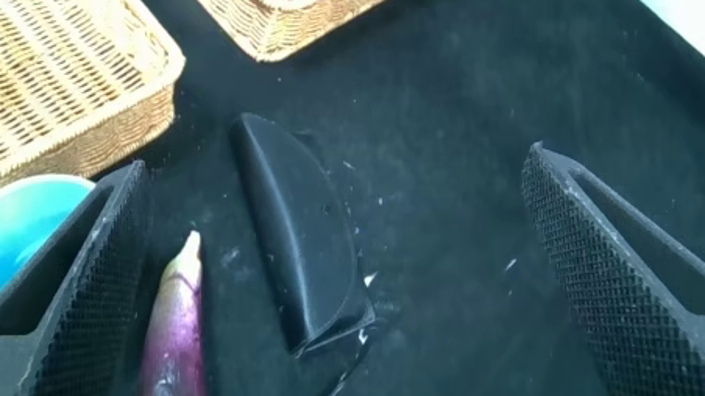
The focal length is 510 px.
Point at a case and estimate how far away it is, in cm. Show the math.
Position in the image: (298, 239)
Endpoints: (274, 122), (334, 342)
Span in the image = sqrt((334 - 274)^2 + (342 - 122)^2) = 228 px
True span ≈ 16.6 cm
Depth = focal length * true span / span in the image = 510 * 16.6 / 228 = 37.1 cm
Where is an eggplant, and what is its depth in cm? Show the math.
Position in the image: (175, 362)
Endpoints: (145, 347), (201, 347)
Span in the image = 201 - 145 = 56 px
True span ≈ 3.2 cm
Depth = focal length * true span / span in the image = 510 * 3.2 / 56 = 29.1 cm
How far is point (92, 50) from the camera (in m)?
0.397
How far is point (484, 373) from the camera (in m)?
0.378
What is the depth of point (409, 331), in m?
0.375
